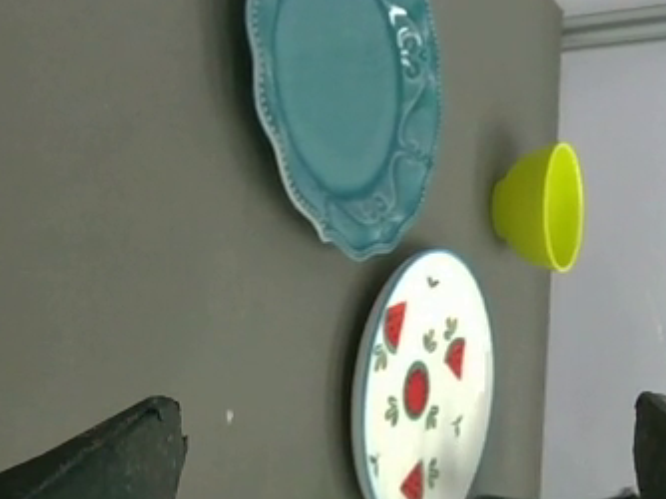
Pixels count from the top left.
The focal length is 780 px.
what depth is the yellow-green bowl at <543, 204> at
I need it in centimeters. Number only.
62.3
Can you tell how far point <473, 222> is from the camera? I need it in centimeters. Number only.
64.2
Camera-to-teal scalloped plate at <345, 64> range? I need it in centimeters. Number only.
46.5
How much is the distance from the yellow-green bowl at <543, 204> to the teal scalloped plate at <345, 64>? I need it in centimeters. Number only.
23.7
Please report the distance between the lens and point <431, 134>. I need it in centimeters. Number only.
52.9
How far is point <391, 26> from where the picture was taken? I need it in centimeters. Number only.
50.4
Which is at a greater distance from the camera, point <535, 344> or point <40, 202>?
point <535, 344>
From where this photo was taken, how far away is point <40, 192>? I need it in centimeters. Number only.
30.2
